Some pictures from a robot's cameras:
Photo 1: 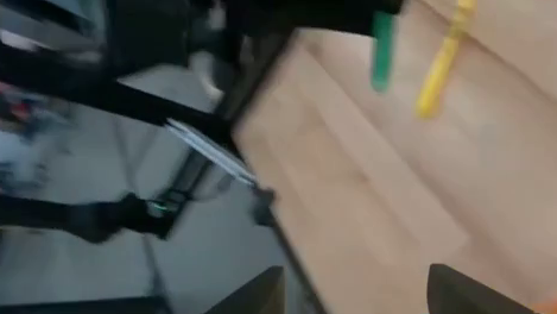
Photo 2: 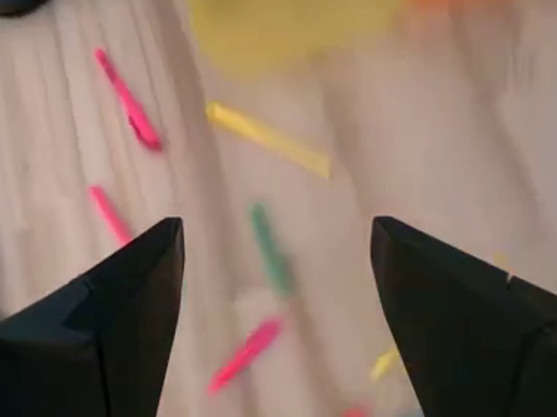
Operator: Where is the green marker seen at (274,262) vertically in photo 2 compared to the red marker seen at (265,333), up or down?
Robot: Up
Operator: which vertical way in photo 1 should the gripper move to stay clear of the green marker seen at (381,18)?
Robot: Down
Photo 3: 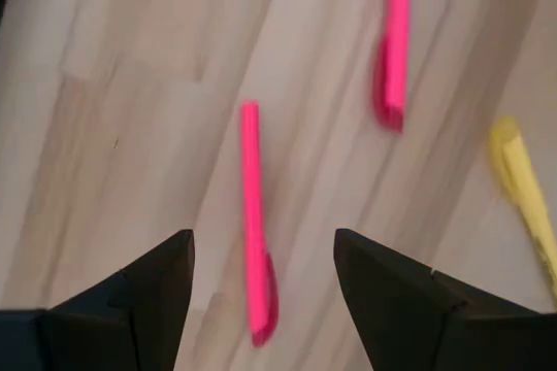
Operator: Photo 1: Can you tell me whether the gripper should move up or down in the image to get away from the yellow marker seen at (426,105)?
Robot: Down
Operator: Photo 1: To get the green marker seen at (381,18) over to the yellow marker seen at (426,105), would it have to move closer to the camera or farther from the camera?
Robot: Farther
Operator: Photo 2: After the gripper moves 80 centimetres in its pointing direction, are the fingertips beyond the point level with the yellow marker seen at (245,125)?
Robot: Yes
